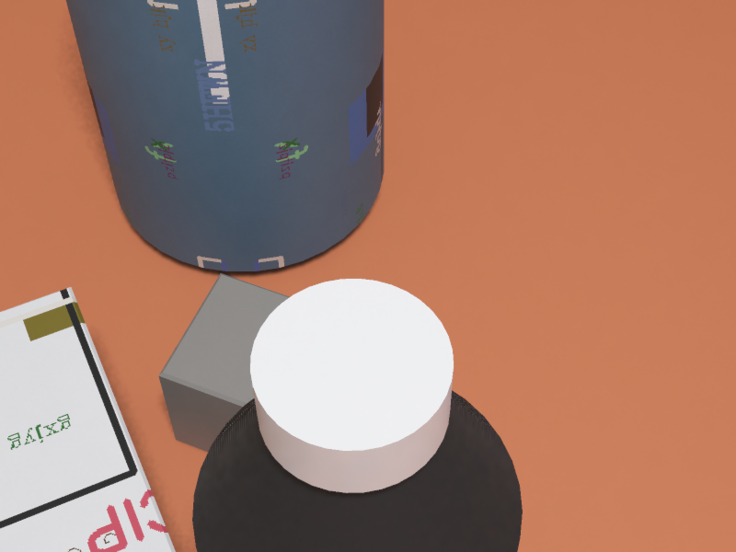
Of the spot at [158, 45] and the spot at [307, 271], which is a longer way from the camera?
The spot at [307, 271] is more distant.
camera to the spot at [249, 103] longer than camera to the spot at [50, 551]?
yes
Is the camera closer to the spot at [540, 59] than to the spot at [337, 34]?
no
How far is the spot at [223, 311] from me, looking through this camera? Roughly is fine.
Depth: 34 cm.
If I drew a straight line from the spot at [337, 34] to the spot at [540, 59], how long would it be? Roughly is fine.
About 14 cm apart.
